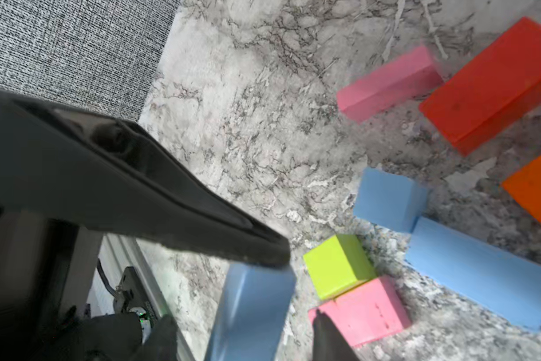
Operator: Is the blue block located at (508, 283)'s pixel column index in the image higher than the pink brick located at (410, 76)'s?
Robot: Yes.
Operator: To centre the pink brick located at (410, 76), which direction would be counterproductive to pan, right or left?
Robot: Left.
Operator: To hold on to the blue block located at (508, 283) with a single half-width crop, which side should I cut away, right or left?
Robot: Left.
